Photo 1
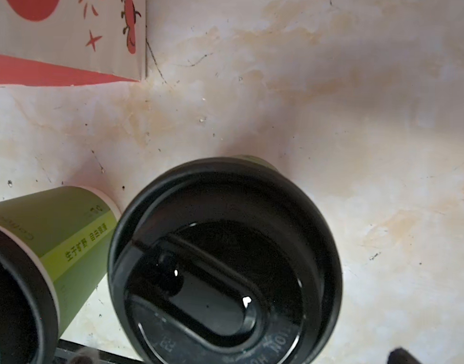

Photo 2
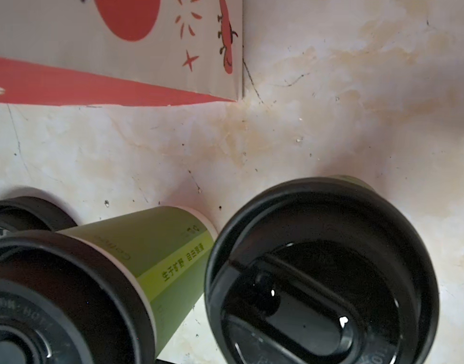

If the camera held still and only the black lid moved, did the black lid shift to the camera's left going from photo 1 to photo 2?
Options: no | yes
no

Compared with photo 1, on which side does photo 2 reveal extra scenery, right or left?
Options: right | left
left

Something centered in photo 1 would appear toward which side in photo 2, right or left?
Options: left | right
right

